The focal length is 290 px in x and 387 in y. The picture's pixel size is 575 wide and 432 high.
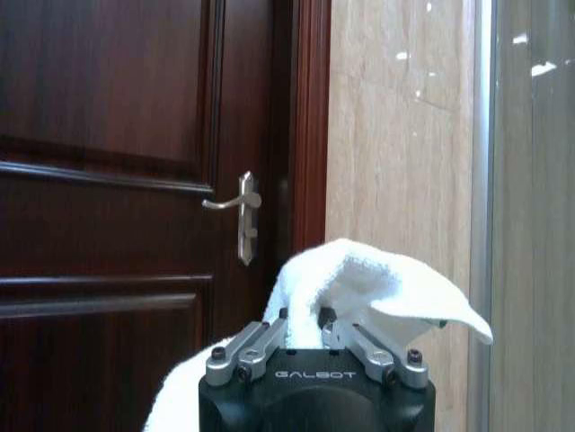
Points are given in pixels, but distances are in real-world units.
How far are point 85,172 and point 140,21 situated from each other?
234 millimetres

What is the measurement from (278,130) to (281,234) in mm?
165

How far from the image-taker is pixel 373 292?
0.216 m

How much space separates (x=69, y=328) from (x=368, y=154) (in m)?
0.623

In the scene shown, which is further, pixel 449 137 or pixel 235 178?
pixel 449 137

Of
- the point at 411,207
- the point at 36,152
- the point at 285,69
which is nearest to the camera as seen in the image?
the point at 36,152

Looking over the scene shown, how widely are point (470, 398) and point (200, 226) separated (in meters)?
0.769

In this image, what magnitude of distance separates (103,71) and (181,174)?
187mm

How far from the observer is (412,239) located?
27.48 inches

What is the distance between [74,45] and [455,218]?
0.881 m

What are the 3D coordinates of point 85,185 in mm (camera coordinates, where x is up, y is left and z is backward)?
(41, 358, -511)

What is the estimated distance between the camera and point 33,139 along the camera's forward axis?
1.588ft

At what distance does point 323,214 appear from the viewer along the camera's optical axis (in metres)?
0.571

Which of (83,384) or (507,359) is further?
(507,359)

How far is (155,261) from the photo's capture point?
21.86 inches

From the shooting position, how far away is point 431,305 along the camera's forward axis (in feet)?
0.671

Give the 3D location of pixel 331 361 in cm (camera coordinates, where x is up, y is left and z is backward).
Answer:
(-5.0, -1.9, -13.5)

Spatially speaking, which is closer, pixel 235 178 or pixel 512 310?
pixel 235 178

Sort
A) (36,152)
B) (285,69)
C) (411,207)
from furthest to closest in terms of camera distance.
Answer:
(411,207) > (285,69) > (36,152)

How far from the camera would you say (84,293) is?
1.671 feet

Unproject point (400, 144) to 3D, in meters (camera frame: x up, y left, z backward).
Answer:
(0.128, -0.259, -0.683)

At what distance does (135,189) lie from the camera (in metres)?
0.542

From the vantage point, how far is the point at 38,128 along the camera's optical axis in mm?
486
